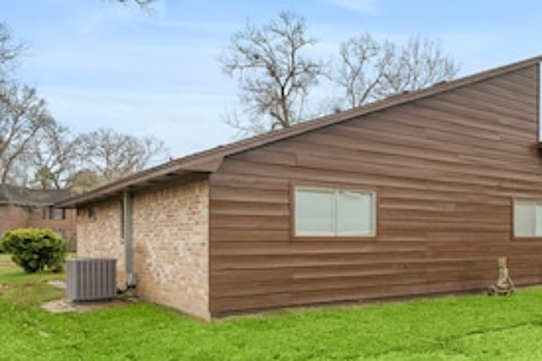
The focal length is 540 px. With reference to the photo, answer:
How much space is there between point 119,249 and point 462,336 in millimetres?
8277

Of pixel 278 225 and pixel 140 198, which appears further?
pixel 140 198

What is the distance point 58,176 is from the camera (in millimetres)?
45935

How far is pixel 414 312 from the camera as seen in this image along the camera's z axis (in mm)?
8644

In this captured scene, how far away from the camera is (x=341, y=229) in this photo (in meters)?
9.60

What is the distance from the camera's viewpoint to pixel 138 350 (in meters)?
6.95

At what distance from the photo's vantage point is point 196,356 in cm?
640

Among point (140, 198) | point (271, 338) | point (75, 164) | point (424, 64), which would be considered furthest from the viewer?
point (75, 164)

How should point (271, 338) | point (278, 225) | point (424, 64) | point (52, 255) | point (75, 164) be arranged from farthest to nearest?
point (75, 164)
point (424, 64)
point (52, 255)
point (278, 225)
point (271, 338)

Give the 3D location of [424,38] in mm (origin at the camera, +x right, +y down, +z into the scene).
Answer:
(8711, -7878, 29388)

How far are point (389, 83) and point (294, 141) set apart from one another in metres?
22.3

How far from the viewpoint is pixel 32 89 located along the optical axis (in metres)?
34.4

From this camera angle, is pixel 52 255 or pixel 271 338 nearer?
pixel 271 338

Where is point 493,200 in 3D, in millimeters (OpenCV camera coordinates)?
(4977, 428, 11226)

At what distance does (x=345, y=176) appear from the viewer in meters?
9.68

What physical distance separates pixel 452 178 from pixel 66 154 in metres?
38.5

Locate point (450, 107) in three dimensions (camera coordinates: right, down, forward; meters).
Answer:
(3.76, -1.52, 10.76)

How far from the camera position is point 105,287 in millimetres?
11173

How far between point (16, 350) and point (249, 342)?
8.87 ft

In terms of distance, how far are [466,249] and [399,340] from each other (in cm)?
487

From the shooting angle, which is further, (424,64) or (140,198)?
(424,64)

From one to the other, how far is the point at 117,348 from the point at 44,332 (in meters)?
1.69

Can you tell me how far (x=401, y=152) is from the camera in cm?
1019
